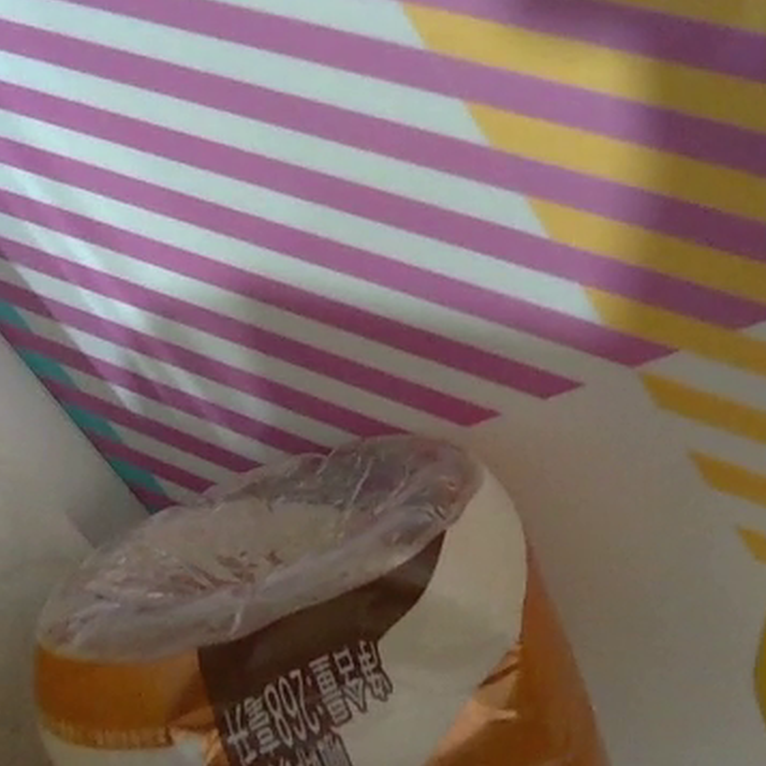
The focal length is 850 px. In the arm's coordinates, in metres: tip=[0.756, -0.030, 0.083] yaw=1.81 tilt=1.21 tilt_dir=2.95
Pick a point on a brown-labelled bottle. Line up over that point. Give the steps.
Brown-labelled bottle: at (305, 604)
Where the gripper would land: (364, 645)
Gap right in the image ≈ -0.015 m
Gap up in the image ≈ 0.001 m
Image right, in the arm's axes = (cos(yaw), sin(yaw)) = (cos(1.81), sin(1.81)) = (-0.237, 0.972)
Image up, in the arm's axes = (-sin(yaw), cos(yaw)) = (-0.972, -0.237)
Move = gap right * image right + gap up * image up = -0.015 * (-0.237, 0.972) + 0.001 * (-0.972, -0.237) = (0.003, -0.015) m
Goal = tip + move = (0.756, -0.030) + (0.003, -0.015) = (0.759, -0.045) m
Distance to move = sqrt(0.003^2 + (-0.015)^2) = 0.015 m
Lined up already (within 0.02 m)? 0.015 < 0.02, so yes
